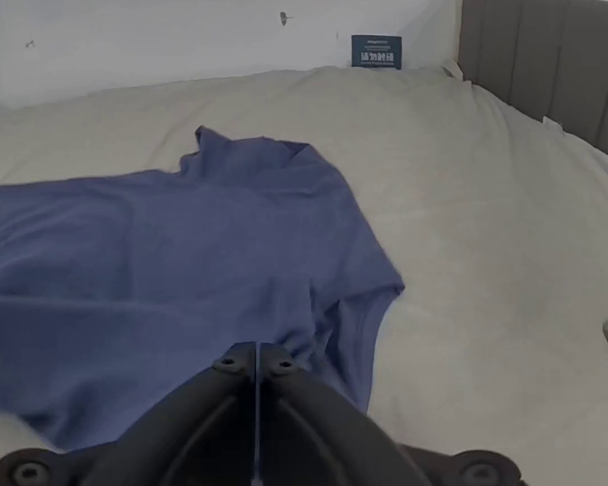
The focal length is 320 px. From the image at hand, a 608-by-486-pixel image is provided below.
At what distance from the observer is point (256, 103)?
0.623 m

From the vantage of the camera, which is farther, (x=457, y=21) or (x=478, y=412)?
(x=457, y=21)

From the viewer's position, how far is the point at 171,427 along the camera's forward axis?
62mm

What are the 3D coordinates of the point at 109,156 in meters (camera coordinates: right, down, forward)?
(-0.313, -0.136, 0.442)

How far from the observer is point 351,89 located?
0.698 meters

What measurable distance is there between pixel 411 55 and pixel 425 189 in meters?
0.840

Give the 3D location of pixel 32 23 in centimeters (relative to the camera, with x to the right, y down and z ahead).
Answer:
(-97.7, -79.2, 68.3)

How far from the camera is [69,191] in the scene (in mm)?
355

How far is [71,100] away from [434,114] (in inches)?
42.21

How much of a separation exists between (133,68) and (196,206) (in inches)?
35.60

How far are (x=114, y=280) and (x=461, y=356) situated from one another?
0.974 ft

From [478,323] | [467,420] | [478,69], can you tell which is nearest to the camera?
[467,420]

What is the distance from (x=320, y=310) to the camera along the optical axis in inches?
9.73

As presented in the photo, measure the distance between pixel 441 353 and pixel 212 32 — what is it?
104.8cm

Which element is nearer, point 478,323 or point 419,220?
point 478,323

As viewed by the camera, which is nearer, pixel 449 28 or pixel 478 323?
pixel 478 323

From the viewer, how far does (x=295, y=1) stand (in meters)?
0.808

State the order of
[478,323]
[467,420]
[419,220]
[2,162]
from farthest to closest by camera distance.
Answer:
[2,162]
[419,220]
[478,323]
[467,420]

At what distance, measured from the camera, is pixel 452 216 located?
0.329 meters

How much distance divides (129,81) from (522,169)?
115.1cm

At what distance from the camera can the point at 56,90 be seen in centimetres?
87.8

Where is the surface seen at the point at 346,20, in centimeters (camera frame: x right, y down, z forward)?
(16.1, -70.0, 85.6)

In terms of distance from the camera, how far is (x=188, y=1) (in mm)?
765
